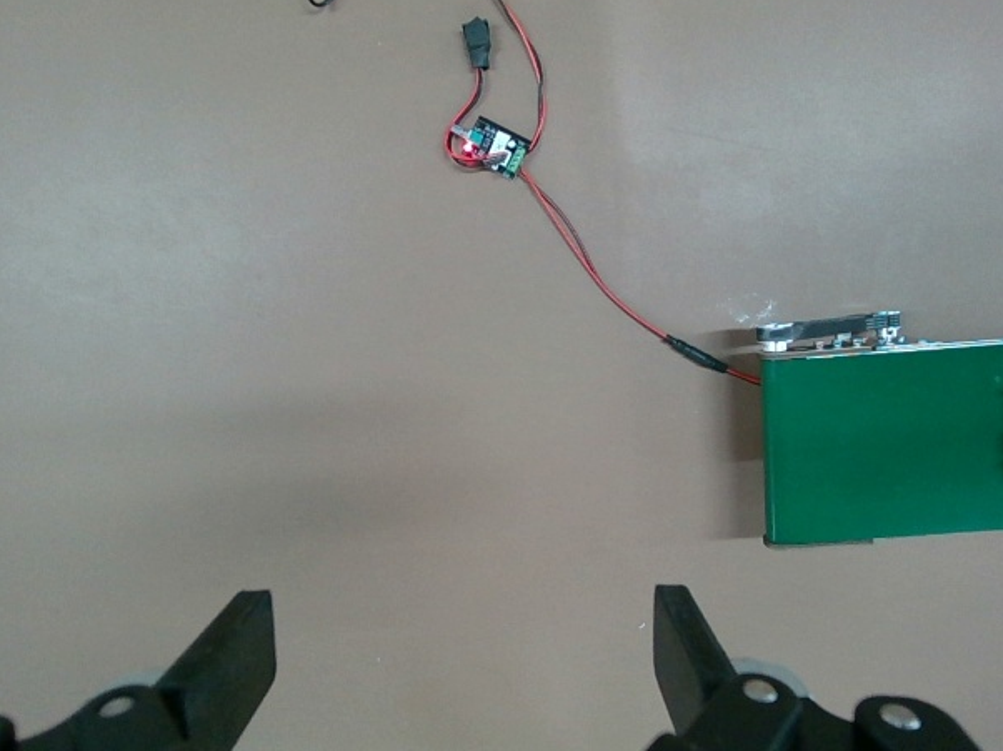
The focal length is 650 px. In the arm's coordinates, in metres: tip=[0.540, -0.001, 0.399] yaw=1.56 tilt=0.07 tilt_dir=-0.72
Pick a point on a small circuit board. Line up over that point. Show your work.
Small circuit board: at (500, 147)
Where the gripper would land: (517, 363)
Offset right in the picture ≈ -0.010 m
Offset up in the picture ≈ 0.183 m
Picture right, in the arm's axes = (cos(yaw), sin(yaw)) = (cos(1.56), sin(1.56)) = (0.011, 1.000)
Picture up, in the arm's axes = (-sin(yaw), cos(yaw)) = (-1.000, 0.011)
Move = offset right · picture right + offset up · picture up = -0.010 · (0.011, 1.000) + 0.183 · (-1.000, 0.011) = (-0.183, -0.008) m
New position = tip + move = (0.540, -0.001) + (-0.183, -0.008) = (0.357, -0.009) m
Distance to move = √((-0.183)² + (-0.008)²) = 0.183 m
Lined up before the move (within 0.02 m)? 0.183 ≥ 0.02, so no
